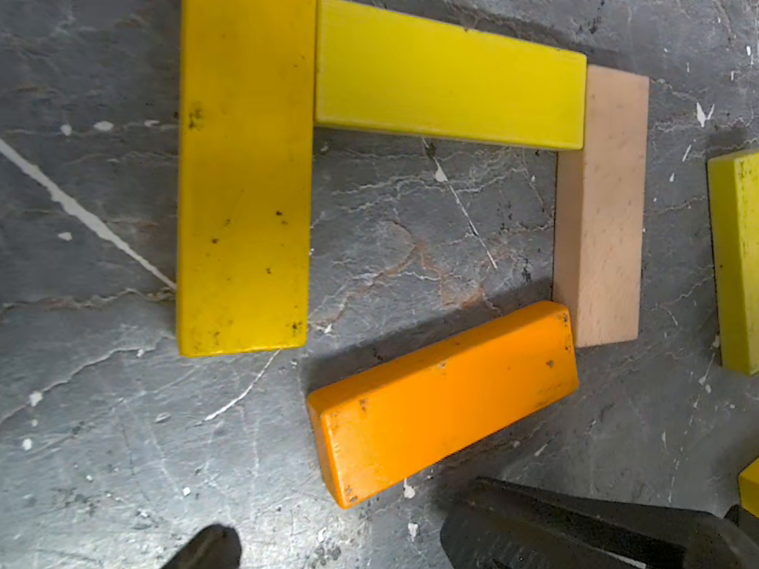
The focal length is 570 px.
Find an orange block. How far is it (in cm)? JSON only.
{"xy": [447, 394], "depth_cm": 16.7}
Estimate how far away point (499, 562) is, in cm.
16.0
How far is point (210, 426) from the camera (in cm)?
14.7
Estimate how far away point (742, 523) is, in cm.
16.2
